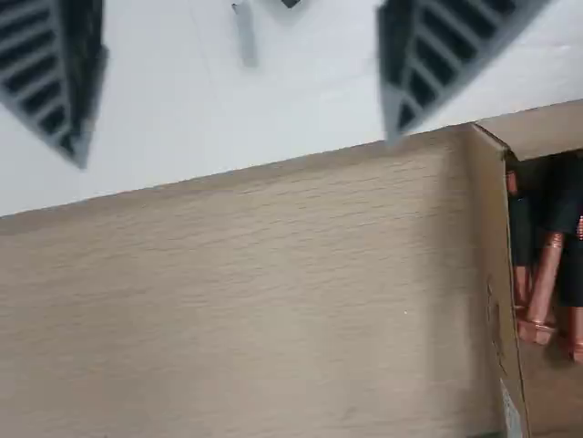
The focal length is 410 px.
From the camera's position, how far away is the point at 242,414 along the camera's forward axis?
285 mm

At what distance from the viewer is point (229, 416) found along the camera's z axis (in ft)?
0.936

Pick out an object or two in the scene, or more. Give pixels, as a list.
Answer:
- wood-grain table (273, 301)

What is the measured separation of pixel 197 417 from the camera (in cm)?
28.6

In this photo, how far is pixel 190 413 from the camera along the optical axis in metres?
0.287
